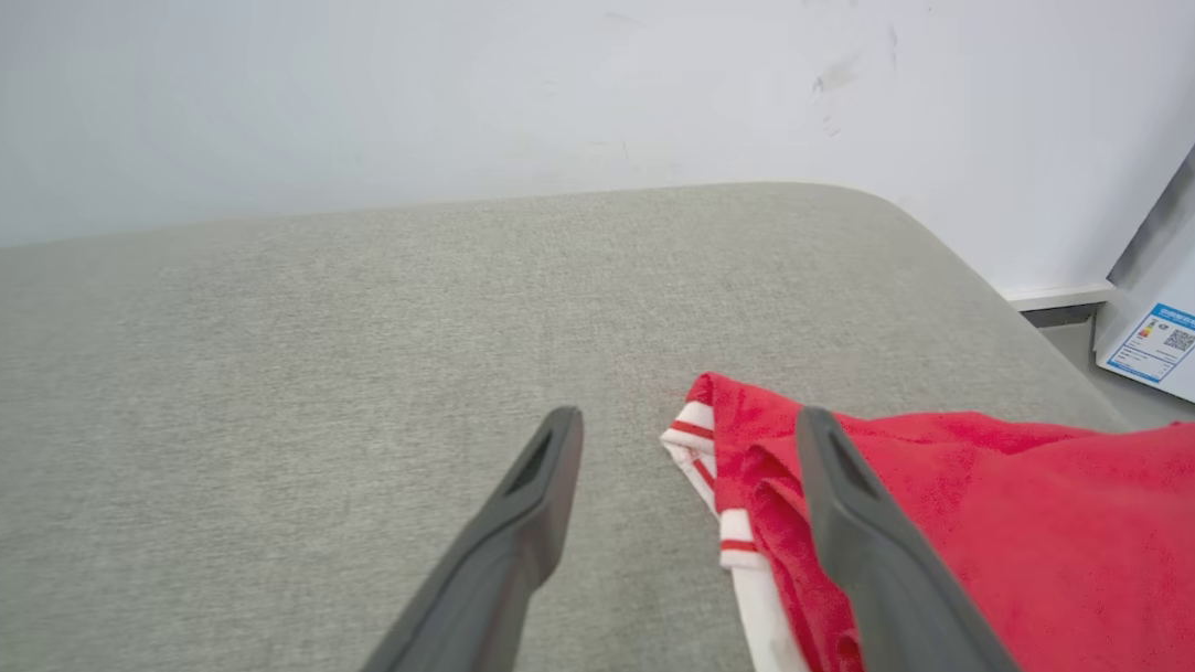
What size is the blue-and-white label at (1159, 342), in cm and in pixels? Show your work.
Actual size ≈ 10.3 cm
Edges: (1131, 373), (1187, 314)
Size in the image = √((1187 - 1131)² + (373 - 314)²) = 81 px
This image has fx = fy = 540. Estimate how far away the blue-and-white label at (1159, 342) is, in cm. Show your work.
Distance = focal length × actual size / size in the image = 540 × 10.3 / 81 = 68.7 cm
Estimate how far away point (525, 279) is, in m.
0.269
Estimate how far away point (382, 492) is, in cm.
17.7
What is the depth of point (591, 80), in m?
0.465
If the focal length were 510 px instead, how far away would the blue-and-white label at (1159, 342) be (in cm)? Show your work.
Distance = focal length × actual size / size in the image = 510 × 10.3 / 81 = 64.9 cm
